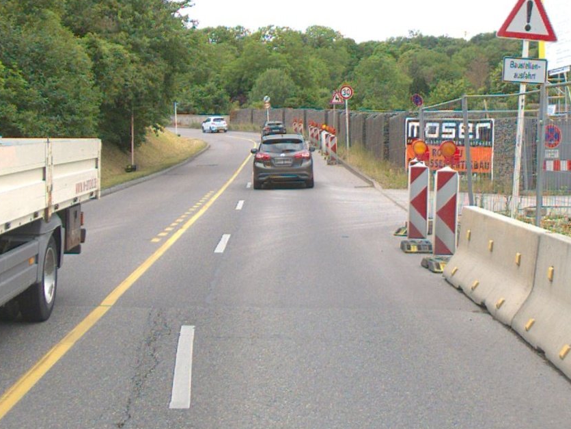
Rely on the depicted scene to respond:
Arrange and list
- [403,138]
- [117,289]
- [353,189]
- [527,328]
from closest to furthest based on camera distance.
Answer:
1. [527,328]
2. [117,289]
3. [353,189]
4. [403,138]

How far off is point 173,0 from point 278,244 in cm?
3320

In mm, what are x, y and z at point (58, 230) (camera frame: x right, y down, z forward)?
(-1985, 127, 9622)

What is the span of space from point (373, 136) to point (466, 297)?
3267cm

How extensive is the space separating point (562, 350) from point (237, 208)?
16797mm

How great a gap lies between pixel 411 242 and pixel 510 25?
3452 millimetres

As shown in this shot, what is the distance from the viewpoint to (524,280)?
1003 cm

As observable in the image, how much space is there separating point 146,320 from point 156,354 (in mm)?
1631

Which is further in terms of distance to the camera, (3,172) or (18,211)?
(18,211)

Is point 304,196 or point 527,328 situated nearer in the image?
point 527,328

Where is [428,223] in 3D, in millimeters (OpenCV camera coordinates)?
(2092, 119, 16228)

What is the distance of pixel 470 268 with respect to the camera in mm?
12078

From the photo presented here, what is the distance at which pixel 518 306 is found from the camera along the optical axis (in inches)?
386

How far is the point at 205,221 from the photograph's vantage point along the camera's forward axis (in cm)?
2103

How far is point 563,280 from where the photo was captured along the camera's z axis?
8805mm

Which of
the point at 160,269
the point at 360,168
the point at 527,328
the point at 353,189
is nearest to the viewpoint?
the point at 527,328

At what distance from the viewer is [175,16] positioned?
48074 mm

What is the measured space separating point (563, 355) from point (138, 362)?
3.04 meters

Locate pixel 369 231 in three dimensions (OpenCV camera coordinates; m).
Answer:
(1.42, 0.27, 18.85)

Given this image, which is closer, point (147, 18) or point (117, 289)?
point (117, 289)

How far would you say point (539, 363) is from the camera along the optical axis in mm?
8095

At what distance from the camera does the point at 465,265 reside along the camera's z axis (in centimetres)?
1237

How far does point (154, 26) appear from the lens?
44.6 meters
